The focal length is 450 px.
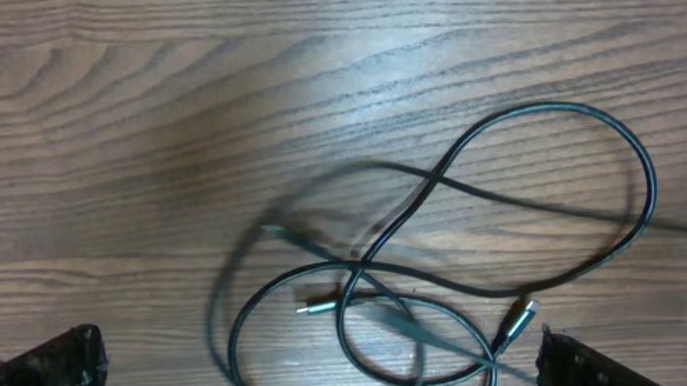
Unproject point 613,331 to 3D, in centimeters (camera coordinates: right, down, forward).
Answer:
(18.3, 9.4, 30.7)

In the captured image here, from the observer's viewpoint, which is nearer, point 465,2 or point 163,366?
point 465,2

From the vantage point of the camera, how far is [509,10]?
0.261m

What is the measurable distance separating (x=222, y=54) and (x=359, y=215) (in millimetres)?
124

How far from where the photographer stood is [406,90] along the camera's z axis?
0.265 metres

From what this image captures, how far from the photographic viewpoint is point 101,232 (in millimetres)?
266

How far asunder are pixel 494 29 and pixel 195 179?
0.196 m

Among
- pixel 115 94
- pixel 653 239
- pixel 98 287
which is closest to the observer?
pixel 115 94

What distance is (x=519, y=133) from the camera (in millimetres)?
275

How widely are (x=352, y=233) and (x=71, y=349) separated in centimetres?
20.6

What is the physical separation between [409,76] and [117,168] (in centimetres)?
18.0

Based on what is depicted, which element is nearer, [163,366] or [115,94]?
[115,94]

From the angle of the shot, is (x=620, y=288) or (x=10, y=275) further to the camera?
(x=620, y=288)

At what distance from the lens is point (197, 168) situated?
0.264m

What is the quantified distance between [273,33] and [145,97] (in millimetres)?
82

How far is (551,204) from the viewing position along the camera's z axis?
0.285m

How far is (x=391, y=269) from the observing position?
0.936ft

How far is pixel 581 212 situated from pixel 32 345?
14.16 inches

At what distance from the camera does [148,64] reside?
0.250 metres

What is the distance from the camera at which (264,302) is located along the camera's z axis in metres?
0.283

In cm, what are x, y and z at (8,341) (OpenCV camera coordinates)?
(-21.2, 9.4, 27.5)

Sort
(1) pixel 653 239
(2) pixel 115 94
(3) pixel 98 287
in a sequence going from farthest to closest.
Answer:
1. (1) pixel 653 239
2. (3) pixel 98 287
3. (2) pixel 115 94

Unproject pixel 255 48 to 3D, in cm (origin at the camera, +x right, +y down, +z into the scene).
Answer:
(-5.0, -8.2, 25.4)
